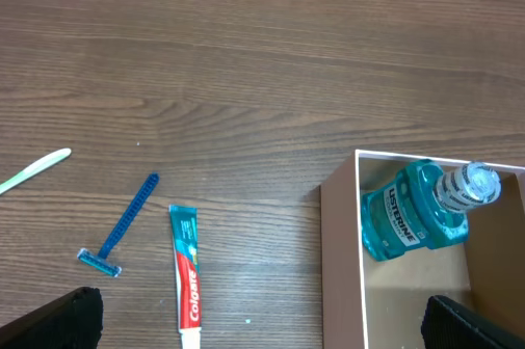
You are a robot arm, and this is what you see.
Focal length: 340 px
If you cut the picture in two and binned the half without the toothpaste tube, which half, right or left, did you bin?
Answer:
right
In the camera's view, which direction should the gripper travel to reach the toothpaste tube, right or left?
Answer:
left
